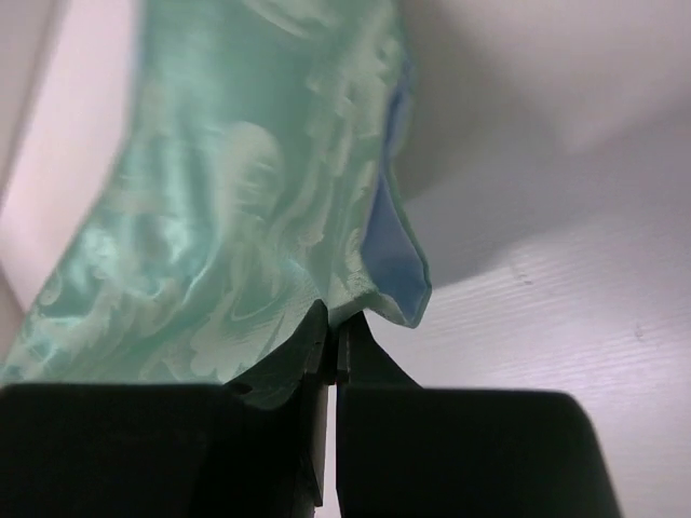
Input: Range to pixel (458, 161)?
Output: approximately 20 cm
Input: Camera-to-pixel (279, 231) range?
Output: approximately 28 cm
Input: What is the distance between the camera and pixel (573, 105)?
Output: approximately 16 cm
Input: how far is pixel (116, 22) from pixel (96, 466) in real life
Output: approximately 38 cm
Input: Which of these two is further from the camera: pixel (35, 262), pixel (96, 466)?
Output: pixel (35, 262)
